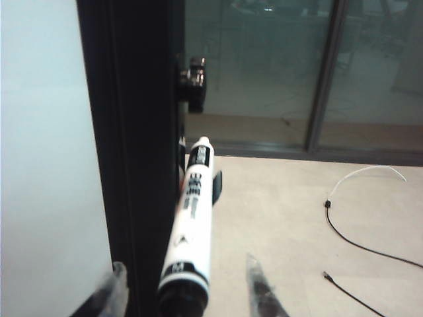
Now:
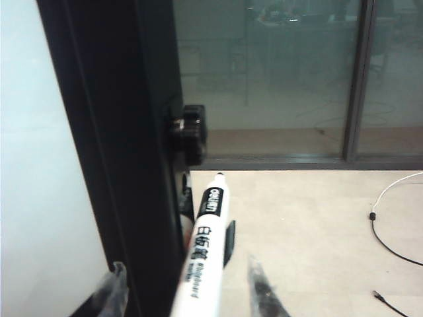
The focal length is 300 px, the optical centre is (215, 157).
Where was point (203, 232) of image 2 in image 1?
[195, 176]
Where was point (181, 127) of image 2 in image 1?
[188, 76]
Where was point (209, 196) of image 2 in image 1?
[197, 151]
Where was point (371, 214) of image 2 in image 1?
[327, 202]
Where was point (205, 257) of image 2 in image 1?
[198, 194]
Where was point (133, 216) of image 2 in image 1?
[139, 153]
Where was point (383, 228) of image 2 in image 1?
[336, 216]
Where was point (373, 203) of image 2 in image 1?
[329, 192]
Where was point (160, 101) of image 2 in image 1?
[175, 49]
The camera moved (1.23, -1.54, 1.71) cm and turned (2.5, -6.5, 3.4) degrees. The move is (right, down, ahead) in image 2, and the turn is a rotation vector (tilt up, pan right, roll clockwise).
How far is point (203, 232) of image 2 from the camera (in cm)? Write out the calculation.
Same point in image 1: (195, 176)
Lens distortion: small
Corrected for the turn = (195, 176) rotated by (-2.5, 6.5, -3.4) degrees = (231, 189)
Shift in y = 189 - 232 = -43 px
Pixels from centre = 189 - 157 = 32 px
Depth = (focal length * move down - pixels from centre * move ahead) / shift = (300 * (-1.54) - 32 * 1.71) / (-43) = (-462 - 54.72) / (-43) = -516.72 / (-43) = 12.0 cm
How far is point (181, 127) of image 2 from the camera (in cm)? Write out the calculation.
Same point in image 1: (188, 76)
Lens distortion: small
Corrected for the turn = (188, 76) rotated by (-2.5, 6.5, -3.4) degrees = (218, 91)
Shift in x = 218 - 181 = 37 px
Pixels from centre = 218 - 215 = 3 px
Depth = (focal length * move right - pixels from centre * move ahead) / shift = (300 * 1.23 - 3 * 1.71) / 37 = (369 - 5.13) / 37 = 363.87 / 37 = 9.8 cm
